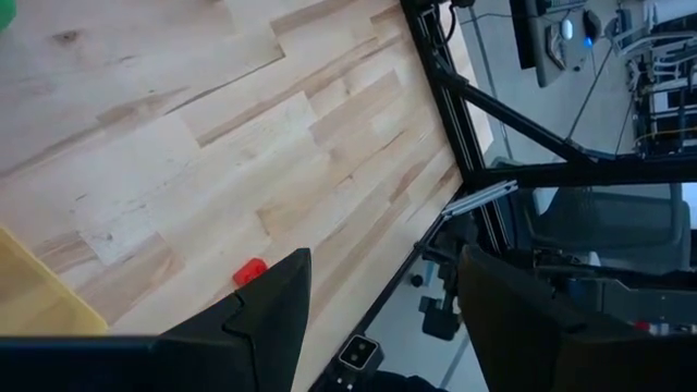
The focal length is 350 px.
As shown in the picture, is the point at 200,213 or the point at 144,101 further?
the point at 200,213

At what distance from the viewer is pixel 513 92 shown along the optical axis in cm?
286.5

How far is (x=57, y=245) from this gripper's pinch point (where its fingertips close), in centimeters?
29.6

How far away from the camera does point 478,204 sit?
67.3 cm

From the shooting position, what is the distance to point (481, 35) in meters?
2.517

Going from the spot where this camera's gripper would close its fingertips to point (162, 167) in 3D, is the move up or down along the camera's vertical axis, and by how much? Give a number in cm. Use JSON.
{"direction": "up", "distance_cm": 4.9}

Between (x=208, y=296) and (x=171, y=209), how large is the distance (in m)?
0.096

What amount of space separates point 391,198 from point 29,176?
432 millimetres

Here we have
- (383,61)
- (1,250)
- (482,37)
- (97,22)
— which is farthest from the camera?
(482,37)

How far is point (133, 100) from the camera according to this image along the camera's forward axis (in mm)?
315

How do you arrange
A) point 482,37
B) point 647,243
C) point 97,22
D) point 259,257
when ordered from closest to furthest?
point 97,22 → point 259,257 → point 647,243 → point 482,37

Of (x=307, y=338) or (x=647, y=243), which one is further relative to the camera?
(x=647, y=243)

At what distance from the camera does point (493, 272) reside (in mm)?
85

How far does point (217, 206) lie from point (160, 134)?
0.087 meters

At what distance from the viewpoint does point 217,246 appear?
0.367 meters

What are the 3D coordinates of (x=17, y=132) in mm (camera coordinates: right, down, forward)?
(-250, -50, 262)

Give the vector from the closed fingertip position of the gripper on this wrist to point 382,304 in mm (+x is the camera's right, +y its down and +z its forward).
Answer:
(38, 144, 438)

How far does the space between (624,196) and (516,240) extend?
1079 millimetres

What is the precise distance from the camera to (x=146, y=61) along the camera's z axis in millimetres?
323

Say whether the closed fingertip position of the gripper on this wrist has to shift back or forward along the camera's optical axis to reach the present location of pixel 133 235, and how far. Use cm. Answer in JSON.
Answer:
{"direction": "forward", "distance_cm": 20.4}

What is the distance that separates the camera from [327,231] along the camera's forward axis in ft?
1.548

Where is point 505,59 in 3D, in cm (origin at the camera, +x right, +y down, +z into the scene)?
(122.4, -111.0, 277.9)

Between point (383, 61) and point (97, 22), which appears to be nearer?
point (97, 22)

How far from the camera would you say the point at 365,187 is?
52.5 cm

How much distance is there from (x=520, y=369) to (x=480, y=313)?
0.057 ft

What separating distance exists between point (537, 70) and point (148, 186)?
96.1 cm

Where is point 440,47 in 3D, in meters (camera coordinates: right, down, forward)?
(0.162, -0.276, 0.639)
